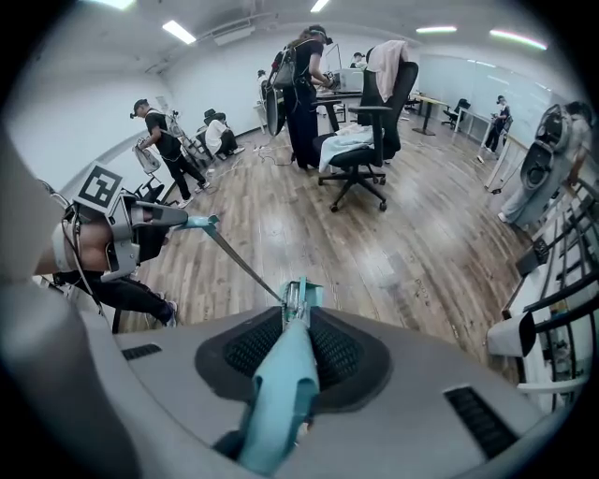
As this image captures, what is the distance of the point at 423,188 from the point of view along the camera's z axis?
1.085m

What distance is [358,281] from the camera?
783mm

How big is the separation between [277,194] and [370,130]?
1.014m

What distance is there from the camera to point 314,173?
5.043ft

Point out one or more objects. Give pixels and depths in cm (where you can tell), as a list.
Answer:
- dustpan (192, 222): 24.2 cm
- teal broom grip (280, 393)

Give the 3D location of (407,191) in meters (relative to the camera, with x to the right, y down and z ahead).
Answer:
(1.043, -0.440, 1.105)

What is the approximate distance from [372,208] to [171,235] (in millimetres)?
2346

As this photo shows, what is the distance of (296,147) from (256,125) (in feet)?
11.479

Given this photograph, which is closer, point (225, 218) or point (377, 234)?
point (377, 234)

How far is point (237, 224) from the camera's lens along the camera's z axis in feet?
4.299

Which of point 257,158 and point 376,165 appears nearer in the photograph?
point 376,165

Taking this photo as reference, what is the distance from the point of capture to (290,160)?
6.133ft

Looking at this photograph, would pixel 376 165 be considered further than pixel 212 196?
No

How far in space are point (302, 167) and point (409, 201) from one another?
4.081 feet

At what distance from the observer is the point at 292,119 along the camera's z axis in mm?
1144

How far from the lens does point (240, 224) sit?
1295mm

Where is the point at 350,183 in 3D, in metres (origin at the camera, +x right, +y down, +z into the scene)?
(0.450, -0.456, 1.111)

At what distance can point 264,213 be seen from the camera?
130.5cm
